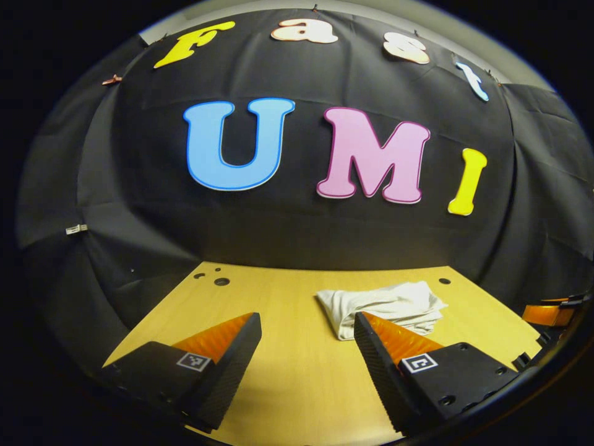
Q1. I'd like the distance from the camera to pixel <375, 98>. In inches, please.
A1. 17.2 inches

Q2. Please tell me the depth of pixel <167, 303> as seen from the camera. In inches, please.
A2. 17.1 inches

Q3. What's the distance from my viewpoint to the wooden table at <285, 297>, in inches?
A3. 21.6 inches

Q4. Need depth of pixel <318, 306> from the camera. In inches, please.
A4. 19.9 inches

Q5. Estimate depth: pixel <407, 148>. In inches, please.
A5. 19.3 inches

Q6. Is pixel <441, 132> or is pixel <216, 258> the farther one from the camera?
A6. pixel <216, 258>

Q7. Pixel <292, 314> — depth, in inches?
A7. 18.5 inches

